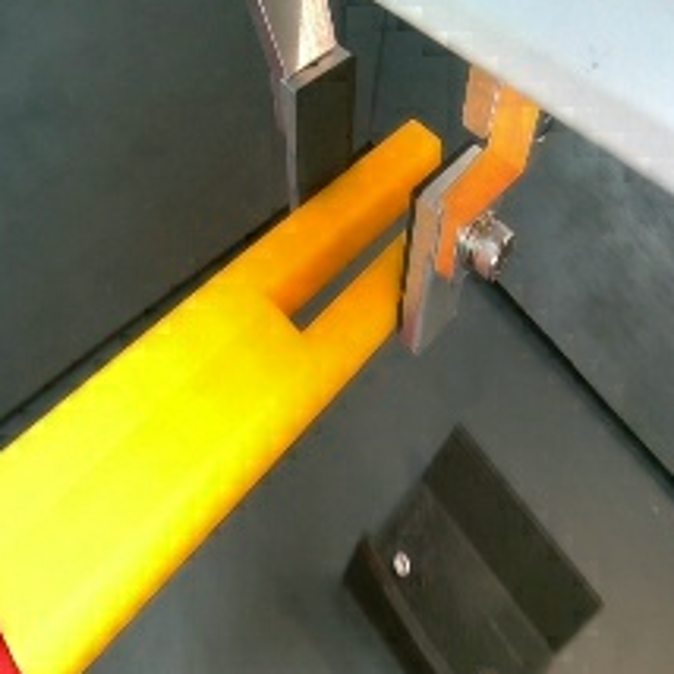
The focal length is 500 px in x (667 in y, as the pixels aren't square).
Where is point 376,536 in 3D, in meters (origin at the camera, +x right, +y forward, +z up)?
(0.026, 0.325, -0.100)

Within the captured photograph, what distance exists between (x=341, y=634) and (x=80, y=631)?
0.814ft

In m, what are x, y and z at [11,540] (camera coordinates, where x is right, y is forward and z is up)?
(-0.059, 0.088, -0.028)

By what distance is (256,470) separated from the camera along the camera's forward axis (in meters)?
0.11

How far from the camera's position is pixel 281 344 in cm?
12.0

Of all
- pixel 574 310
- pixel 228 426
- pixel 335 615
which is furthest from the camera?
pixel 574 310

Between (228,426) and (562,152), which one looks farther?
(562,152)

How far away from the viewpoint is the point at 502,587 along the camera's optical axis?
1.050ft

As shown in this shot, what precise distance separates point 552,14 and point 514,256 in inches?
14.61

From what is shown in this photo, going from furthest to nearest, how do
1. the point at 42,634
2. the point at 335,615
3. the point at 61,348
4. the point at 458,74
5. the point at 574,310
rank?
1. the point at 458,74
2. the point at 574,310
3. the point at 61,348
4. the point at 335,615
5. the point at 42,634

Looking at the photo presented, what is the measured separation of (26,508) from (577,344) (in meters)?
0.40

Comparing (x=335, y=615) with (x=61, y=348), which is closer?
(x=335, y=615)

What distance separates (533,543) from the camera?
310 mm

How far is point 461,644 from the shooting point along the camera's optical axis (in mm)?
303

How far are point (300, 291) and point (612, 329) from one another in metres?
0.34

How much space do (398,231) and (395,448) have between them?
159 millimetres

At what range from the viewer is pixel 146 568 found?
0.297 feet

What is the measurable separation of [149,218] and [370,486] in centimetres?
21.9

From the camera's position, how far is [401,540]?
1.069ft

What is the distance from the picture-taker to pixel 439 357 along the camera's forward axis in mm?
397

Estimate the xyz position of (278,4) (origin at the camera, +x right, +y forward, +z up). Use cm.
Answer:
(-1.4, 12.2, 6.1)

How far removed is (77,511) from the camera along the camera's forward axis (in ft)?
0.30
